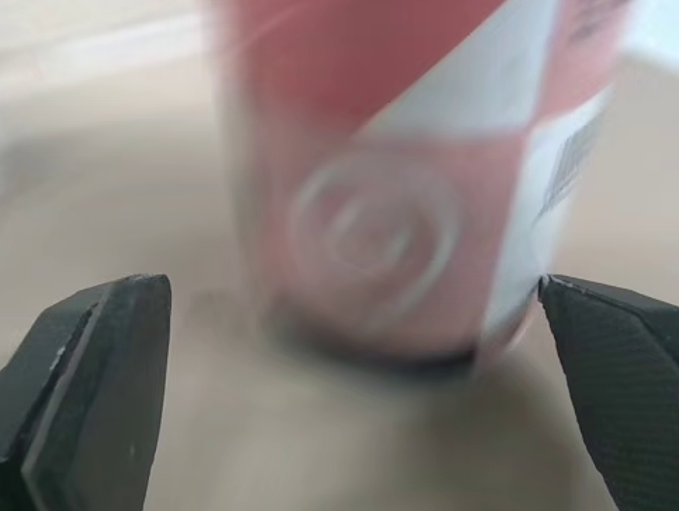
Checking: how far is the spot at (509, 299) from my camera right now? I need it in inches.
4 in
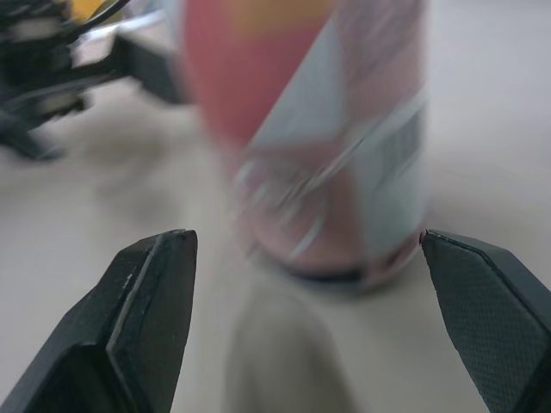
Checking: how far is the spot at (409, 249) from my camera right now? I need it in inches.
5 in
